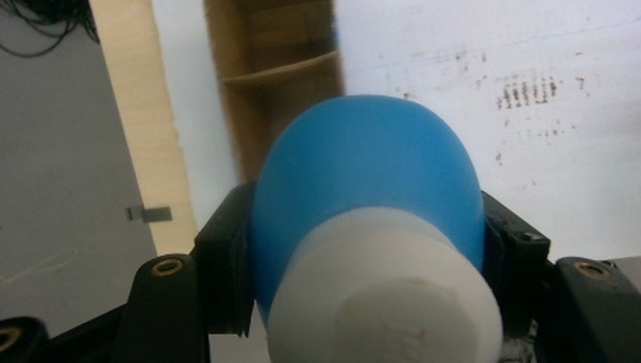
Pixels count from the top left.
Question: When you look at this picture and think about how far things are from the camera, which would you say is nearer, the spot at column 616, row 141 or the spot at column 58, row 24? Reply in plain English.
Answer: Closer: the spot at column 616, row 141

Question: When you look at this picture and think about how far things are from the camera, which would you say is nearer, the spot at column 154, row 214 or the spot at column 534, row 133? Reply in plain English.
Answer: Closer: the spot at column 534, row 133

Question: When you look at this picture and think about how far things are from the camera, which would you say is nearer, the spot at column 510, row 276 or the spot at column 79, row 242? Reply in plain English.
Answer: Closer: the spot at column 510, row 276

Question: Where along the depth axis is the spot at column 523, row 26, counting from the camera in cm? No need to be exact. Reply in plain English.
Answer: Somewhere near 39 centimeters.

Question: The spot at column 510, row 276 to the spot at column 534, row 133, how far in cm? No need to be exact. Reply in plain English.
Answer: Best guess: 42 centimeters.

Question: Calculate the distance from the spot at column 154, row 214 to the spot at column 523, row 26. Give it in cm. No need to be exact. Reply in plain English.
Answer: Roughly 55 centimeters in a straight line.

Question: Any idea how far the spot at column 58, row 24 is from the spot at column 79, row 242 in cm? No need to be exact. Reply in plain English.
Answer: About 76 centimeters apart.

